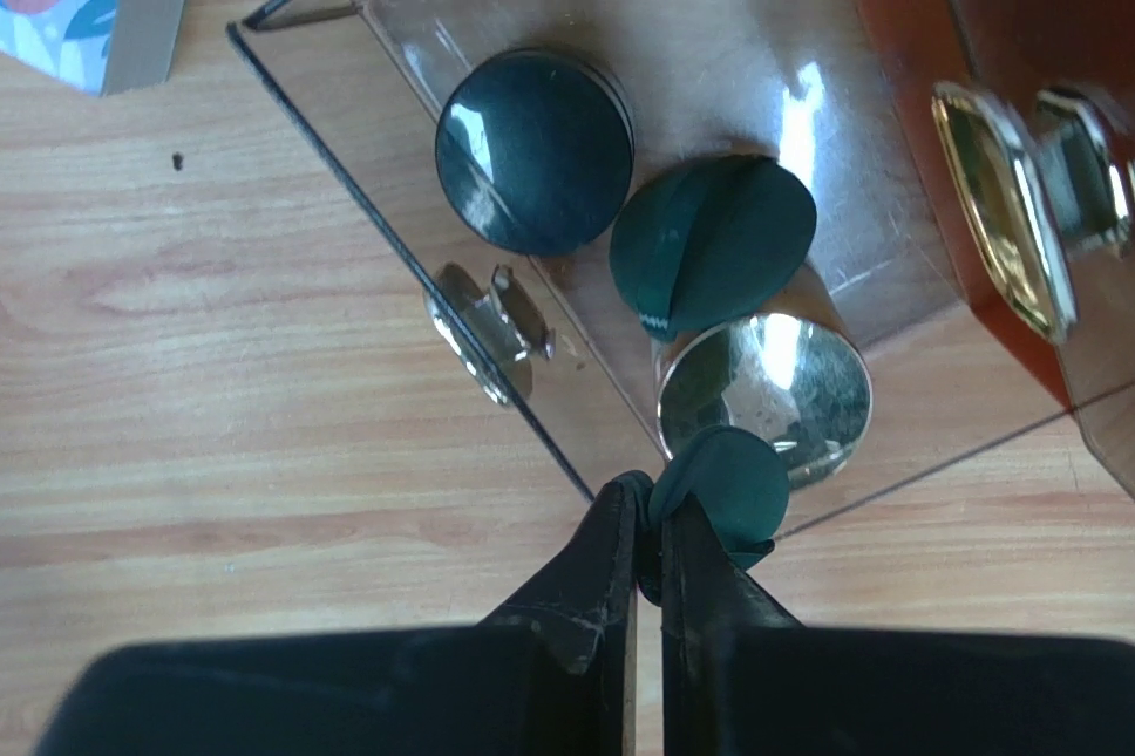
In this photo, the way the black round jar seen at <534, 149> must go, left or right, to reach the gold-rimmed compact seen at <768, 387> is right.
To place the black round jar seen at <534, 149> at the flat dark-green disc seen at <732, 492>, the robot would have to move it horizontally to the right in the image.
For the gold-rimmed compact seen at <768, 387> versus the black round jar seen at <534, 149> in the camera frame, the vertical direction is down.
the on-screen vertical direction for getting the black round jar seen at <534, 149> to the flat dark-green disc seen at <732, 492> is down
